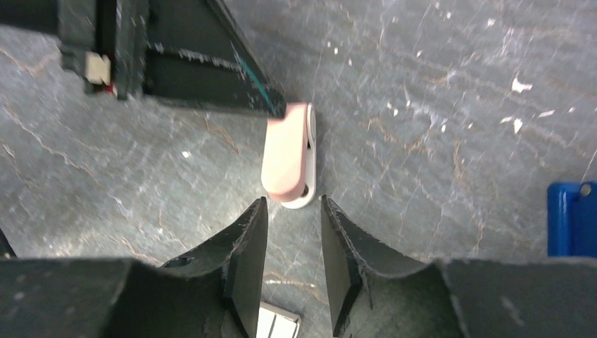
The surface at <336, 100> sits 21 centimeters from the camera.
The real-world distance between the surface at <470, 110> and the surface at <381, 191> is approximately 8 centimeters.
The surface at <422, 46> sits 20 centimeters from the camera.
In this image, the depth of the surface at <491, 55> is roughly 19 centimeters.
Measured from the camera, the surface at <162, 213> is 22 centimeters away.
